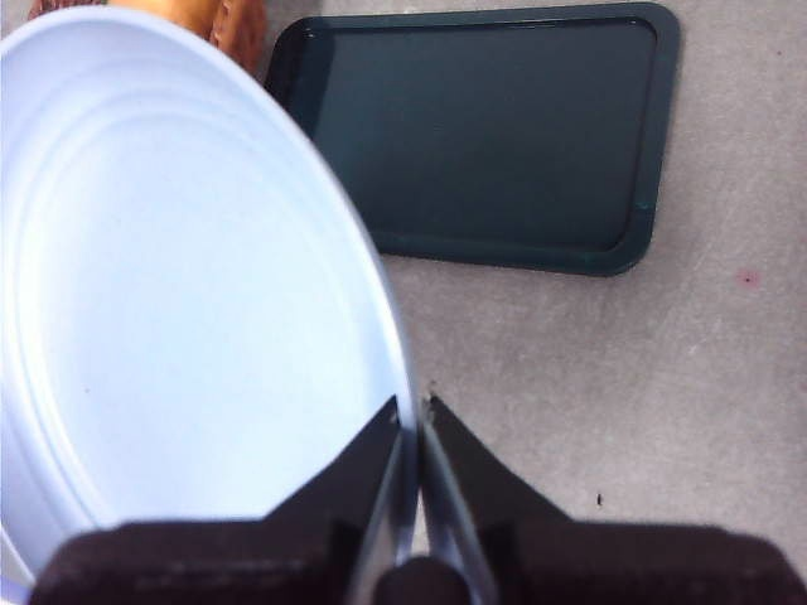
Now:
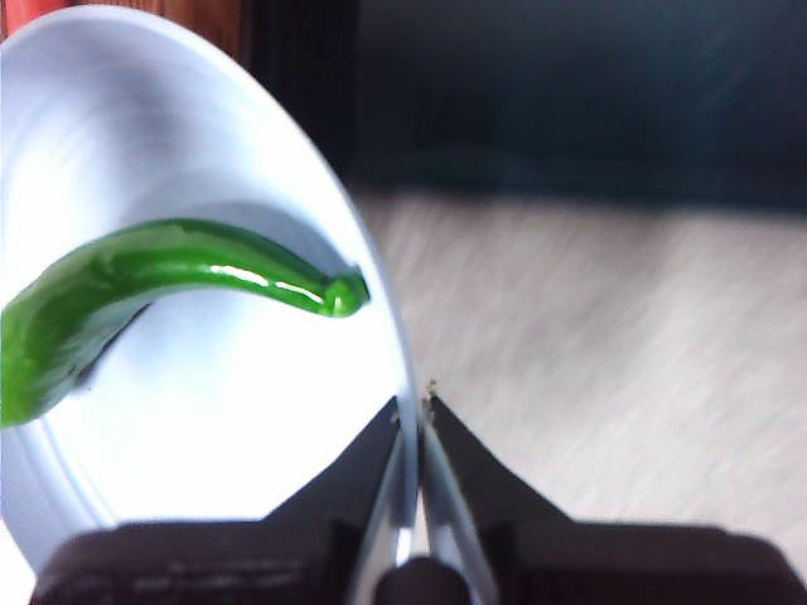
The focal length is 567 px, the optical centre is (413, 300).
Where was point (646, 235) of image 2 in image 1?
[475, 276]
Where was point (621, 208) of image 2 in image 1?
[462, 261]
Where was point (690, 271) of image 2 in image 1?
[496, 296]
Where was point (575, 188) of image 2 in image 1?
[439, 249]
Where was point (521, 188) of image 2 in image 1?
[409, 247]
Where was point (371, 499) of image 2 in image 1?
on the gripper
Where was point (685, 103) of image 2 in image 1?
[496, 210]
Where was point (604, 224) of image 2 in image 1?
[453, 270]
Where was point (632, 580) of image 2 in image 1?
on the gripper
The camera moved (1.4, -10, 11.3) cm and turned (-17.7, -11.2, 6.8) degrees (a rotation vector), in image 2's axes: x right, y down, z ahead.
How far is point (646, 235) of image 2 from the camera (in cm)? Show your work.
Same point in image 1: (475, 276)
Lens distortion: small
Corrected for the turn = (475, 276) rotated by (17.7, 11.2, -6.8) degrees = (585, 71)
Parallax in y = 71 - 235 = -164 px
Pixels from centre = 71 - 300 = -229 px
Depth = (focal length · move down - pixels from centre · move ahead) / parallax = (567 · (-10) - (-229) · 11.3) / (-164) = (-5670 - (-2587.7)) / (-164) = -3082.3 / (-164) = 18.8 cm
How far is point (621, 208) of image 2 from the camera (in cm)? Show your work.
Same point in image 1: (462, 261)
Lens distortion: small
Corrected for the turn = (462, 261) rotated by (17.7, 11.2, -6.8) degrees = (569, 56)
Parallax in y = 56 - 208 = -152 px
Pixels from centre = 56 - 300 = -244 px
Depth = (focal length · move down - pixels from centre · move ahead) / parallax = (567 · (-10) - (-244) · 11.3) / (-152) = (-5670 - (-2757.2)) / (-152) = -2912.8 / (-152) = 19.2 cm
